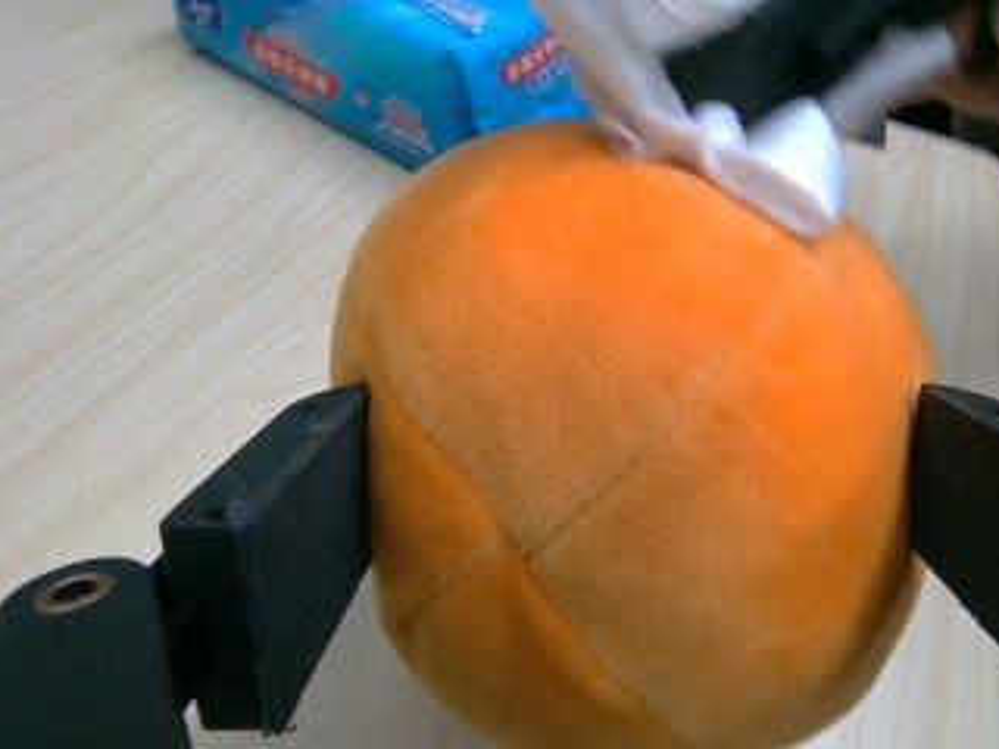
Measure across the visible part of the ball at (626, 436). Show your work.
True span ≈ 7.0 cm
Edge pixels: (369, 436), (906, 436)
Span in the image = 906 − 369 = 537 px
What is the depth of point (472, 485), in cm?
7.6
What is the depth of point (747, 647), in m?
0.081
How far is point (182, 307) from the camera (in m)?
0.232
